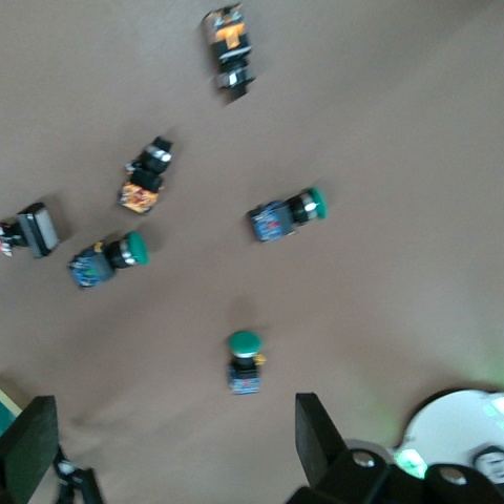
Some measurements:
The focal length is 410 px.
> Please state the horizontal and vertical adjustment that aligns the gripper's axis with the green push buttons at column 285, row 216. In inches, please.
Go 4.0in right and 2.6in up.
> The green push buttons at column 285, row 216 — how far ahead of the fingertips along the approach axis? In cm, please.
Something like 27.9cm.
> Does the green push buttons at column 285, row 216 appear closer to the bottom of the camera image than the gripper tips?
No.
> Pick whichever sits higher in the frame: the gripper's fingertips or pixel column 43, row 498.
The gripper's fingertips are higher in the frame.
